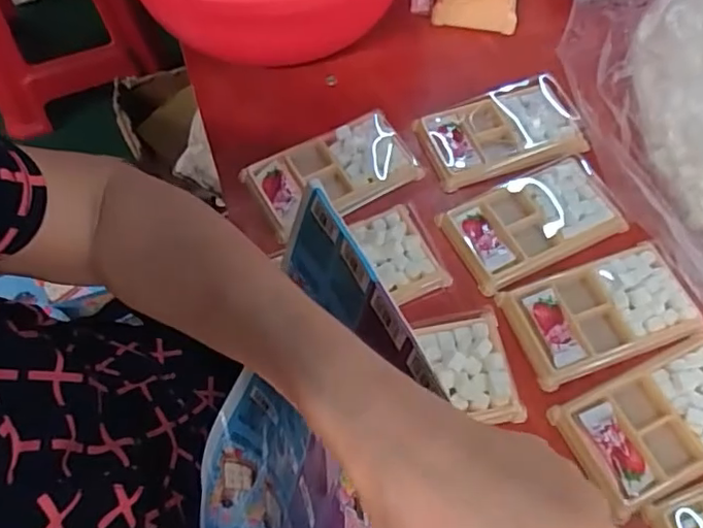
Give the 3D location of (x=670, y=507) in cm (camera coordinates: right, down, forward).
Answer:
(20.4, 15.6, 38.5)

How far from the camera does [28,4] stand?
1.596m

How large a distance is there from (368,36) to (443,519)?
497 millimetres

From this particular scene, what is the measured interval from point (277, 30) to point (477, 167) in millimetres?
199

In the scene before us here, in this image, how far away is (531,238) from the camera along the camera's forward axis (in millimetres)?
482

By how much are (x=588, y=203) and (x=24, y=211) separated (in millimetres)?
405

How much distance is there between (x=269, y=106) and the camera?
56.4 centimetres

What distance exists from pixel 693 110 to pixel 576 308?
0.622 ft

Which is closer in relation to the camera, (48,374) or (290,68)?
(48,374)

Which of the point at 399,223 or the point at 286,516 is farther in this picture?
the point at 399,223

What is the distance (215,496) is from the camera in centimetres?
46.1

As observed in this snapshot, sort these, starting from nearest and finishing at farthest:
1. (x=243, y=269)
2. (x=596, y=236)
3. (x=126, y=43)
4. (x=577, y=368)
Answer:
1. (x=243, y=269)
2. (x=577, y=368)
3. (x=596, y=236)
4. (x=126, y=43)

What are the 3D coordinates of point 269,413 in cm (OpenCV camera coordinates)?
(-6.0, 11.0, 44.5)

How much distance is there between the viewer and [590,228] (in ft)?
1.576

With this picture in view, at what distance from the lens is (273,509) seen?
478 millimetres

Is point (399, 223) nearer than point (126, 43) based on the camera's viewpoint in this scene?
Yes

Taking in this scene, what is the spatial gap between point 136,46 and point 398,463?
133.5cm

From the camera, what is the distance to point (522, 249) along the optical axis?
478 millimetres

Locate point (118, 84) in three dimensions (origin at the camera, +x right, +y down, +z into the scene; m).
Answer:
(-0.455, -0.351, 1.177)

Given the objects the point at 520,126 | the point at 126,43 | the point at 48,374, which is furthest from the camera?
the point at 126,43

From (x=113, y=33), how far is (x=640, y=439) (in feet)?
4.249

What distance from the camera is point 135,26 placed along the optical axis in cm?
129.7

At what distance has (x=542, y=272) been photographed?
464 millimetres
